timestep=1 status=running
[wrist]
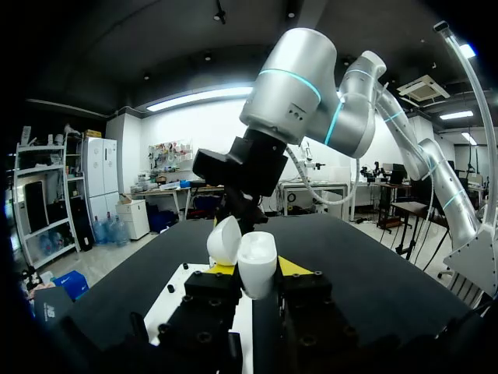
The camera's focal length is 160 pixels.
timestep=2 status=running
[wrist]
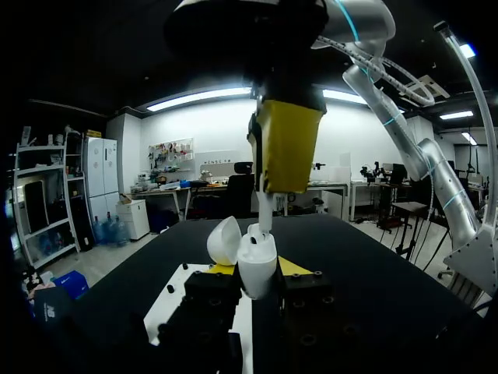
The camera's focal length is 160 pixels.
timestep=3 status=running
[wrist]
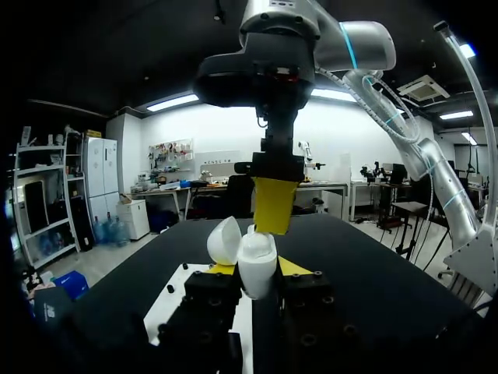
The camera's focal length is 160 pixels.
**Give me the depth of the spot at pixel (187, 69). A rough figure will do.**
2.3 m

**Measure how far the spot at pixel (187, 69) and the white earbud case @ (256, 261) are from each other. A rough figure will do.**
3.6 m

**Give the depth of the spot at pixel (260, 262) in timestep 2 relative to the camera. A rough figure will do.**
0.1 m

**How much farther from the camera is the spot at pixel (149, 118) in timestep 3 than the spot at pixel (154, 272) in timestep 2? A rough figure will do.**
2.7 m

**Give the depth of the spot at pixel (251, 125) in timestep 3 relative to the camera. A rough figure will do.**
3.0 m

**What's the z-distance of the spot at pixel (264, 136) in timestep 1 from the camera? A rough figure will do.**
0.2 m

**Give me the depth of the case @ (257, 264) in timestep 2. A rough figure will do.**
0.1 m

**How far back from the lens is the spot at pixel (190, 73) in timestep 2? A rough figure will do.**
2.3 m

